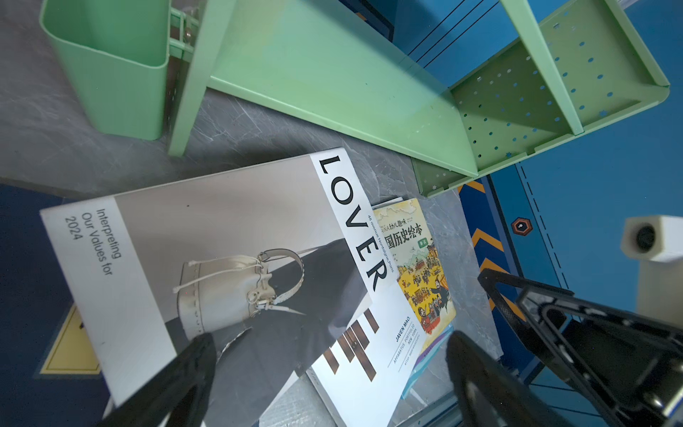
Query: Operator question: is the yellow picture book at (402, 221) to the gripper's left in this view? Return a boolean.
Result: False
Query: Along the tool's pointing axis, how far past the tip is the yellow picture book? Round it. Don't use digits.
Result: Fourteen inches
